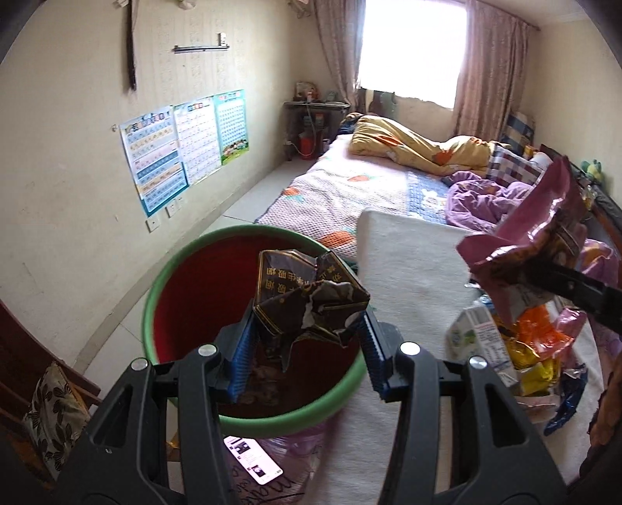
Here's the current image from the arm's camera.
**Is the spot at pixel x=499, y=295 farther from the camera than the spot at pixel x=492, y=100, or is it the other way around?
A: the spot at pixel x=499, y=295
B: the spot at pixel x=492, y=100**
B: the spot at pixel x=492, y=100

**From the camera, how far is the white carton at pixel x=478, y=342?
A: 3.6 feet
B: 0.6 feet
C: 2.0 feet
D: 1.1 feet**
B: 0.6 feet

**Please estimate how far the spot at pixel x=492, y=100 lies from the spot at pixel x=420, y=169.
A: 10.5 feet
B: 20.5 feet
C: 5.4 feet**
C: 5.4 feet

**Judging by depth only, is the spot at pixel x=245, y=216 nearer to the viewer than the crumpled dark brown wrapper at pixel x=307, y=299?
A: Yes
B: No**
B: No

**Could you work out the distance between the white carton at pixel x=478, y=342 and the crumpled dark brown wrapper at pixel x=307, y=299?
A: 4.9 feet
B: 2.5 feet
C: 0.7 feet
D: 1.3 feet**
C: 0.7 feet

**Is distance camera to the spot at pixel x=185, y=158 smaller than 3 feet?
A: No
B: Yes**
A: No

